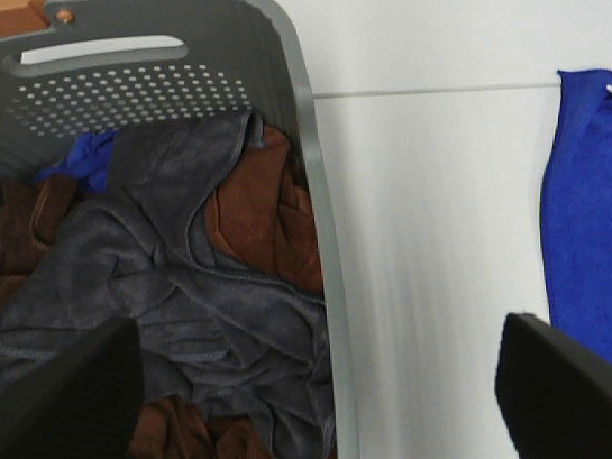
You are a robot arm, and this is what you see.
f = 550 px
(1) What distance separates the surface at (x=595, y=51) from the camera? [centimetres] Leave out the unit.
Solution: 48.8
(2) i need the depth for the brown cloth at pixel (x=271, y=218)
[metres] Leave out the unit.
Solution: 0.409
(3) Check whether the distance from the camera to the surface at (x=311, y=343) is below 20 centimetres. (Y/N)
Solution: N
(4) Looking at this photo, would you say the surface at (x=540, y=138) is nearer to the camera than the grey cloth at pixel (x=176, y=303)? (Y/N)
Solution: N
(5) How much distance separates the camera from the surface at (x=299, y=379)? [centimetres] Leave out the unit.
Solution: 41.1
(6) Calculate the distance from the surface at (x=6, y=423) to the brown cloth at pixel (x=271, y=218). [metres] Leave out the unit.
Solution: 0.332
